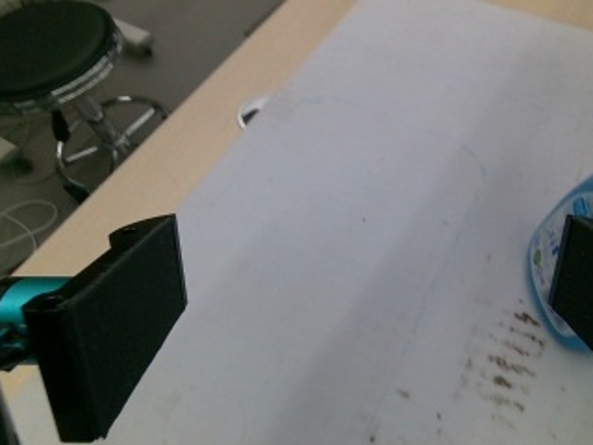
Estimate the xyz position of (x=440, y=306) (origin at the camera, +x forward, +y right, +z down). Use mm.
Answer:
(261, 96, 56)

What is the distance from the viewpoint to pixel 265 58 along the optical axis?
43.1cm

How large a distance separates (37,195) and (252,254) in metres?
1.19

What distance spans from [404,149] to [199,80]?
1213 mm

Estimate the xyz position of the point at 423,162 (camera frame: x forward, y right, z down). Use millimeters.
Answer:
(320, 103, -49)

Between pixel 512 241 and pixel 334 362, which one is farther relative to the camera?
pixel 512 241

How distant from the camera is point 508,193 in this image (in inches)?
11.64

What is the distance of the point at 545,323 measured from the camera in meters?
0.25

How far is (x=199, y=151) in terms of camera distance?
381mm

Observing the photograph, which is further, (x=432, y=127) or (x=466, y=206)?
(x=432, y=127)

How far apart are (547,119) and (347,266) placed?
218 millimetres

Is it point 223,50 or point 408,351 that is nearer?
point 408,351

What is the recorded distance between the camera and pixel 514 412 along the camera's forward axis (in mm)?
225

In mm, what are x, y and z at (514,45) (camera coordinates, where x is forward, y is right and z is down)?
(372, 212, -173)

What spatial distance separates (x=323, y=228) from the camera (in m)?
0.30

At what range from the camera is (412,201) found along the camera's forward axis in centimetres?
30.3

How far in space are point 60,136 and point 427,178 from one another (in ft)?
2.85

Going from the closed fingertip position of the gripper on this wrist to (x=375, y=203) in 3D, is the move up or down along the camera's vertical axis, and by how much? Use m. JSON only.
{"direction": "up", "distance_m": 0.022}

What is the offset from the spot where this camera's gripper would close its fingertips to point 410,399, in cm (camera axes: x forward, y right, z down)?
(12.4, 4.9, 9.9)

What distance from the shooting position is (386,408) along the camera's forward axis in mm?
236

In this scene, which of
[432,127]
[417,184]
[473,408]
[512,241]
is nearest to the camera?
[473,408]

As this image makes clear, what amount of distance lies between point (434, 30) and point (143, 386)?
403 millimetres

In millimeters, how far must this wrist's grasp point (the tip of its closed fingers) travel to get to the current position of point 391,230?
188

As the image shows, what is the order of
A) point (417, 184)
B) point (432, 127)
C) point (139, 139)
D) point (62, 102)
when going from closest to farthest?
1. point (417, 184)
2. point (432, 127)
3. point (62, 102)
4. point (139, 139)

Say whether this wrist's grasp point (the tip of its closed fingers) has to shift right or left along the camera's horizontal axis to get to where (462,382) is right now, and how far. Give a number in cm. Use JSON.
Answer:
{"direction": "right", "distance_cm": 8.2}

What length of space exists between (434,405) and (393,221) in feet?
0.42

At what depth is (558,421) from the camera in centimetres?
21.9
